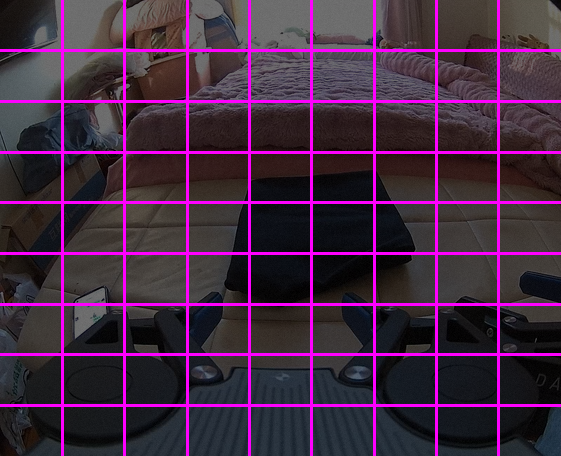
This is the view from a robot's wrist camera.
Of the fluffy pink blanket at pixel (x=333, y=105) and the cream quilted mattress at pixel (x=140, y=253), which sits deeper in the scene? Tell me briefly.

Looks like the fluffy pink blanket.

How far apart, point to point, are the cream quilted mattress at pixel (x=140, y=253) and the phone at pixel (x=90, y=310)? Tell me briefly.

About 12.8 cm apart.

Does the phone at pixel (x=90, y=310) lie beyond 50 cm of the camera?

No

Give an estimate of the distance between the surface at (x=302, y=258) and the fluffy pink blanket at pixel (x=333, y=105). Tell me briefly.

I get 40.2 cm.

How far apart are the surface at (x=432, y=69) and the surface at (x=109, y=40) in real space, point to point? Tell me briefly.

~215.6 cm

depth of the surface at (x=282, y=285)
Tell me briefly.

27.4 cm from the camera.

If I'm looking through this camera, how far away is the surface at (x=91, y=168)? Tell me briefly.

Its depth is about 105.0 cm.

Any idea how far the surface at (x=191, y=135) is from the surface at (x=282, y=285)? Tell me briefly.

Close to 43.6 cm.

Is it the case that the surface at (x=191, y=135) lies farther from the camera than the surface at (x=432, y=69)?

No

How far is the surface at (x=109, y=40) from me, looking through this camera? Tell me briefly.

116.8 cm from the camera.

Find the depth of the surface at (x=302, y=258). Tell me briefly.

About 30.5 cm from the camera.

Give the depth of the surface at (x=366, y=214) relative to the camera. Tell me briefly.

Somewhere near 35.3 cm.

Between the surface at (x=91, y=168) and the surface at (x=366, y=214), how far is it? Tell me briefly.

The distance is about 134.2 cm.

